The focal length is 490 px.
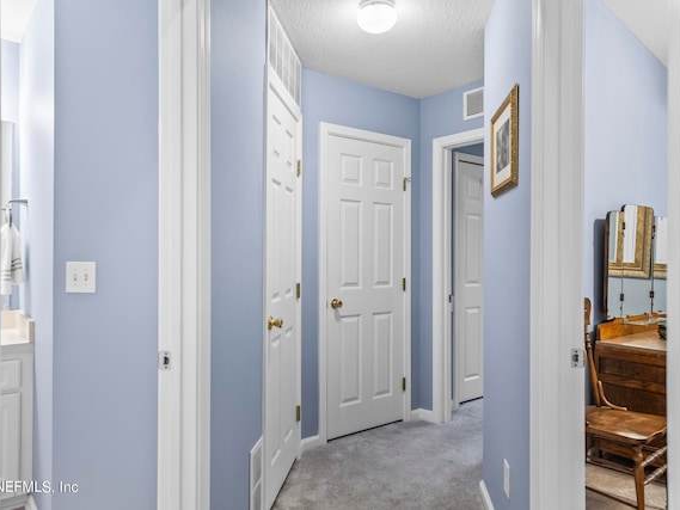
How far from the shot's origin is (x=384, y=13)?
7.98ft

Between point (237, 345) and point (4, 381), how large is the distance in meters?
1.12

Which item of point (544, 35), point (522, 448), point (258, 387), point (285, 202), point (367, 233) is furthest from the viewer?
point (367, 233)

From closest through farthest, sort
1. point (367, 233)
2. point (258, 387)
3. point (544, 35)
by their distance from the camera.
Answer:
point (544, 35) → point (258, 387) → point (367, 233)

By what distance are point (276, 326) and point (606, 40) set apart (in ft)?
8.33

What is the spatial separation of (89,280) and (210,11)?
101 cm

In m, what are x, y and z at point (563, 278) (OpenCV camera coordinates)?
(0.68, 0.07, 1.50)

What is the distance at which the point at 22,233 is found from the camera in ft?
8.01

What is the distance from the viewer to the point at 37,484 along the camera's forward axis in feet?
6.59

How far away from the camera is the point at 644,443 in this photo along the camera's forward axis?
2.14 meters

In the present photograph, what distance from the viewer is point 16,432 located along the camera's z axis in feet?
7.13

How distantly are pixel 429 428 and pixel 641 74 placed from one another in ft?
9.28

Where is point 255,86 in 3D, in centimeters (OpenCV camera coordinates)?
(-38, -76, 218)

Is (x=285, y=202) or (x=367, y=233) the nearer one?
(x=285, y=202)

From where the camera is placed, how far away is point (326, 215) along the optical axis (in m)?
3.34

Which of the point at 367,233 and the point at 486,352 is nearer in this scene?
the point at 486,352

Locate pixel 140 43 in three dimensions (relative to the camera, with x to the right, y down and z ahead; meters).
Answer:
(-0.70, -0.74, 1.69)

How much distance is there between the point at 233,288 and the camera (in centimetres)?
190

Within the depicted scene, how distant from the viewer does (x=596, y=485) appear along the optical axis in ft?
8.38

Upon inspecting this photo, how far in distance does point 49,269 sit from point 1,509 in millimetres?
1333

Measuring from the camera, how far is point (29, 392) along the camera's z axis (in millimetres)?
2169

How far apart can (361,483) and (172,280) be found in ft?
5.86

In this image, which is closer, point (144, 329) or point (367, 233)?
point (144, 329)
